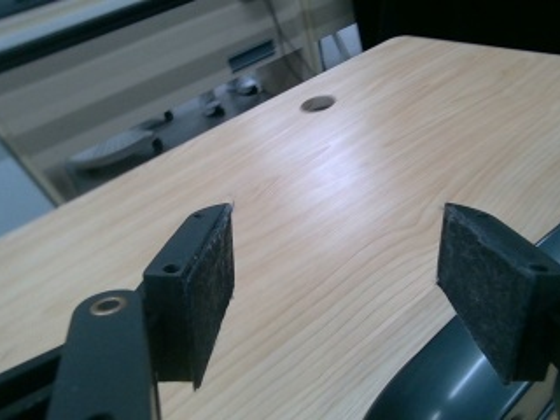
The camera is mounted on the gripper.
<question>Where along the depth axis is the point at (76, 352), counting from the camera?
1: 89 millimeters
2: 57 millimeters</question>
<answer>2</answer>
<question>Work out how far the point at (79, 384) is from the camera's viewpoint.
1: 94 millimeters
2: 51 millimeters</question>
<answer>2</answer>
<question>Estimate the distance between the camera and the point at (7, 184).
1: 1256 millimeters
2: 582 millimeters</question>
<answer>1</answer>
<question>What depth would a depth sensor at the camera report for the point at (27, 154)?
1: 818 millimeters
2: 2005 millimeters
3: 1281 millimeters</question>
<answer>3</answer>
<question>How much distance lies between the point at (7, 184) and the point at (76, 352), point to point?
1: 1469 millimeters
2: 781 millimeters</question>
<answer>1</answer>
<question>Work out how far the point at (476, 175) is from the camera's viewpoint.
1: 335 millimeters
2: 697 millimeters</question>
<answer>1</answer>
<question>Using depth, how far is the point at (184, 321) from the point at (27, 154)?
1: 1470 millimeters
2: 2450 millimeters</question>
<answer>1</answer>
